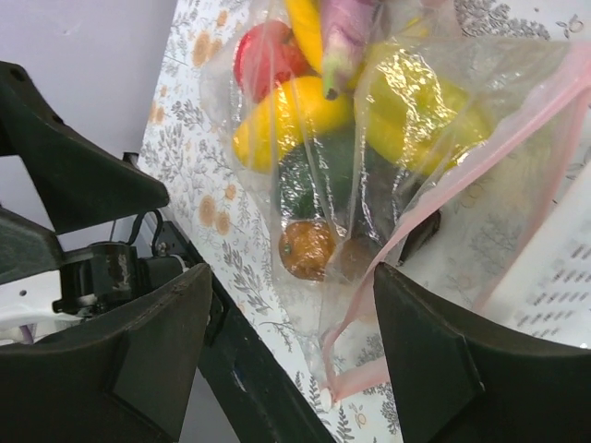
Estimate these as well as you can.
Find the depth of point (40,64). 520 mm
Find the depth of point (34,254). 117 mm
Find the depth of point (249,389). 391 mm
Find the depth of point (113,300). 380 mm
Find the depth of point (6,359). 45 mm
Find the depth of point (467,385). 68 mm
